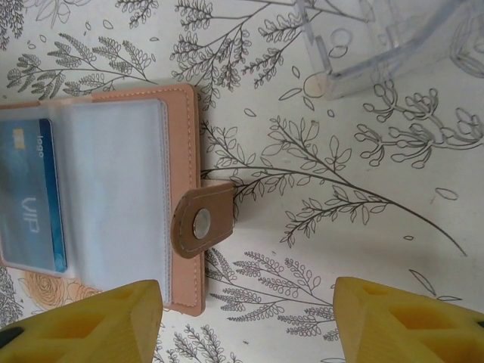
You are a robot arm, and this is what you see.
Operator: If the wallet were pushed sideways toward the image's nearest edge, would it go right or left?
Robot: Left
Operator: As the camera sees it, are both 'the gripper isn't left of the wallet' and 'the wallet isn't right of the gripper' true?
Robot: Yes
Operator: In a left-right flipped copy of this image, is the blue card at column 31, row 221 to the left or right of the gripper?
Robot: Right
